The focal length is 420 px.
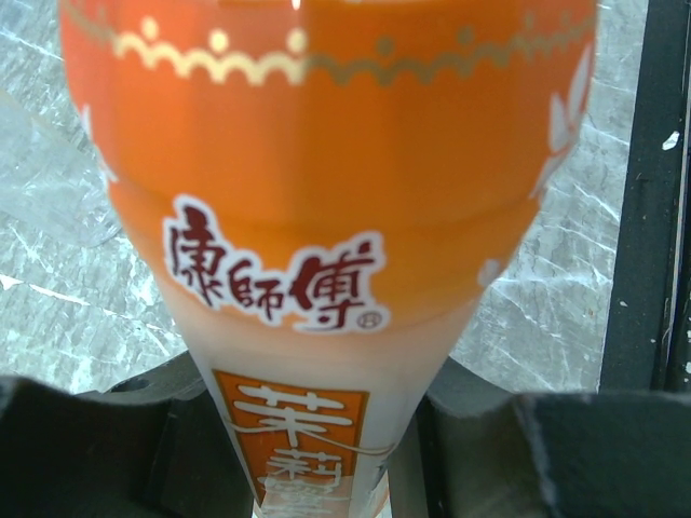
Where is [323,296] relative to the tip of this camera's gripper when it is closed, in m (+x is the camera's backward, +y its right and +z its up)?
(0.100, 0.003, 0.014)

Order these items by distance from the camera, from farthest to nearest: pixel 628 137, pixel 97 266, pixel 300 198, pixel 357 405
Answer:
pixel 97 266, pixel 628 137, pixel 357 405, pixel 300 198

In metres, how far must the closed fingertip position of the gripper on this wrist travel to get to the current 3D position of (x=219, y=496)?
0.076

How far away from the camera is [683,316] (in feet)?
0.720

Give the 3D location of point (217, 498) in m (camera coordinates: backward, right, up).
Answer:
(-0.080, -0.024, -0.045)

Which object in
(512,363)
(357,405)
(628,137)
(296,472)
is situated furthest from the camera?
(628,137)

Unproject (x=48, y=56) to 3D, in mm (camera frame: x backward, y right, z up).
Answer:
(-439, -311, 215)

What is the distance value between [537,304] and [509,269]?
2.5 centimetres

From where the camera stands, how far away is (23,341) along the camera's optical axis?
12.09 inches

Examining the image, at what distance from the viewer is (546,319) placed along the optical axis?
0.765 ft

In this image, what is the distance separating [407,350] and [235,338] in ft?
0.078

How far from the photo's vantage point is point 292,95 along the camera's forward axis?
3.8 cm

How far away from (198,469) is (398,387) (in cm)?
3.5

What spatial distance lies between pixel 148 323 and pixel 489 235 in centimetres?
28.7

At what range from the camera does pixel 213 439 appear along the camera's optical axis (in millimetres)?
75

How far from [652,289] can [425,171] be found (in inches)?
9.82

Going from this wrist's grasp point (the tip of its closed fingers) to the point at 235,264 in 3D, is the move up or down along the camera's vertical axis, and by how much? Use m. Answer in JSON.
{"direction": "up", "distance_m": 0.017}

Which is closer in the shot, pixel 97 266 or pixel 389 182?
pixel 389 182

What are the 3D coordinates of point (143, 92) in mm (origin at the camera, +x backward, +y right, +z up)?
(-40, -19, 16)

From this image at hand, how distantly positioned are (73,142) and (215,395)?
1.304 feet

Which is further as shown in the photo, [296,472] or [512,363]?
[512,363]

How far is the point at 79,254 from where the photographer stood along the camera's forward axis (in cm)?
32.7

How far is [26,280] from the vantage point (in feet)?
1.079

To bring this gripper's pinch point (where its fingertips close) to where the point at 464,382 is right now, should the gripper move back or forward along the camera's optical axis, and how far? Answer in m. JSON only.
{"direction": "back", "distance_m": 0.068}

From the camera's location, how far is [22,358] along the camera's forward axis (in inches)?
11.87

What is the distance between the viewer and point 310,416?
0.224 ft

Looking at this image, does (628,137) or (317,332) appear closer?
(317,332)
